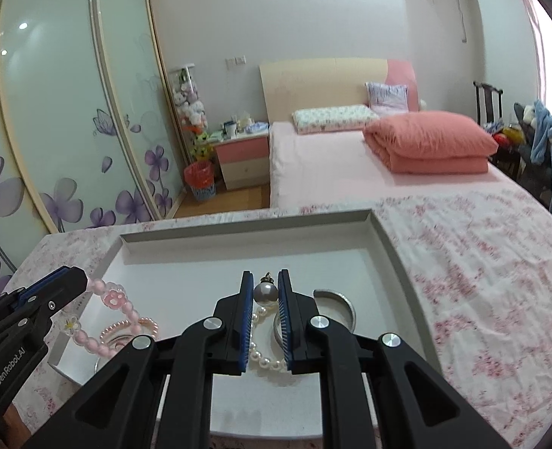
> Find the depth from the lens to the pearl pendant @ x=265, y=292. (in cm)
Roughly 11.7 cm.
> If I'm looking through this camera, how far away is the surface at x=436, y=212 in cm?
Roughly 27.1 cm.
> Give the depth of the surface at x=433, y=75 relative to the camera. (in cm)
Roughly 162.1 cm.
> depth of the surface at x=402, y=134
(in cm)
Roughly 89.0 cm.
